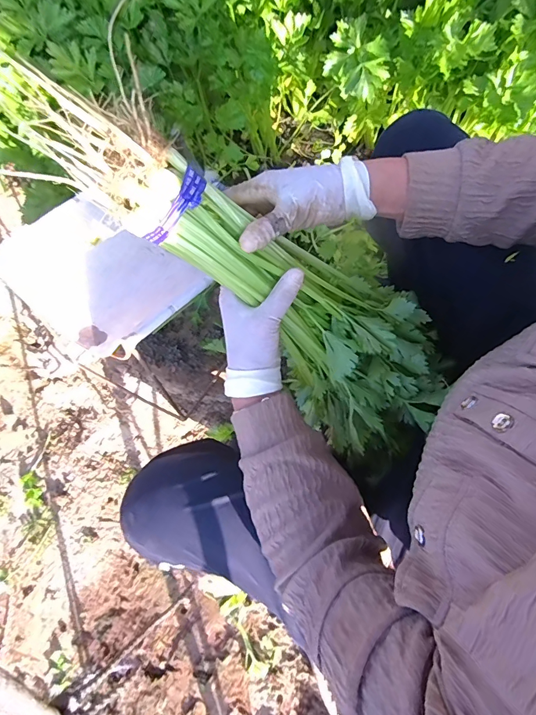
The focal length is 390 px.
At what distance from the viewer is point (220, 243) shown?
316mm

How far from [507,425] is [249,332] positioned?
0.22m

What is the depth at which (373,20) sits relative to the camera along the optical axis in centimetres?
65.3

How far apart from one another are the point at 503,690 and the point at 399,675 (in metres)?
0.06

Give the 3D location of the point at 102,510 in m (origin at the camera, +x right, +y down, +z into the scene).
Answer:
(-0.375, 0.346, 0.959)

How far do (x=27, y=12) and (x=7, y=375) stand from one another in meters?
0.82

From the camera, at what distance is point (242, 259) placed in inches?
12.89

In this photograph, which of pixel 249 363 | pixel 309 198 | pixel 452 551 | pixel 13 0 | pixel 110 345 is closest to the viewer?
pixel 452 551

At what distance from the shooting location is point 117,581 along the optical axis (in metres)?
0.95

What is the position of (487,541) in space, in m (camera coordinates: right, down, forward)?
(0.111, 0.092, 0.193)

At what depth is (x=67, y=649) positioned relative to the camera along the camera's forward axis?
95.8 centimetres

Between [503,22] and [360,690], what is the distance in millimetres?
812

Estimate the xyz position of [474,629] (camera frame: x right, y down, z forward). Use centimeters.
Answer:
(9.4, 12.2, 17.6)

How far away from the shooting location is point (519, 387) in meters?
0.23

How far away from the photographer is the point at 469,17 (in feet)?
1.78

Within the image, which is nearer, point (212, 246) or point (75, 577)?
point (212, 246)

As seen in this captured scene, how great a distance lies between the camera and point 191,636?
0.90 meters

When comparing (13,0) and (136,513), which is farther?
(13,0)

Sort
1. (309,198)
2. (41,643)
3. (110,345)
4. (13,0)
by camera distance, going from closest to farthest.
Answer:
1. (309,198)
2. (110,345)
3. (13,0)
4. (41,643)

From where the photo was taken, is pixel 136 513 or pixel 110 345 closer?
pixel 136 513

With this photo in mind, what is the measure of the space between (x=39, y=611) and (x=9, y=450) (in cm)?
37.3

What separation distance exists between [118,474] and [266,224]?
2.676 feet

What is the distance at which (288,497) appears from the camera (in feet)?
1.15
